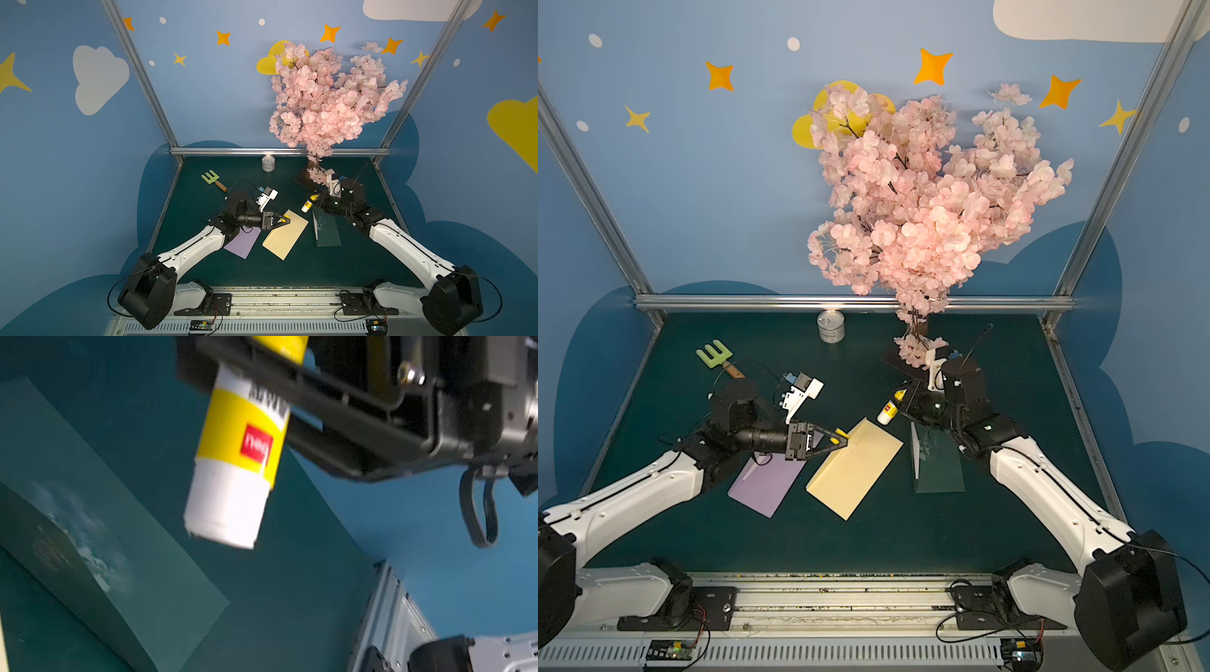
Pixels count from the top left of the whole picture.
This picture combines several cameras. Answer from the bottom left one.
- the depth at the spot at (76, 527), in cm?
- 34.2 cm.
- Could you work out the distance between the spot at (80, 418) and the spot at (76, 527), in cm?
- 9.6 cm.
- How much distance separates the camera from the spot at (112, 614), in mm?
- 298 mm.
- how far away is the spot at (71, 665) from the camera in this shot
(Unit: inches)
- 11.5 in.
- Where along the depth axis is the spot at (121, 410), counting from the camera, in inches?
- 17.0 in.
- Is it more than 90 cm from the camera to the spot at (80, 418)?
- No.
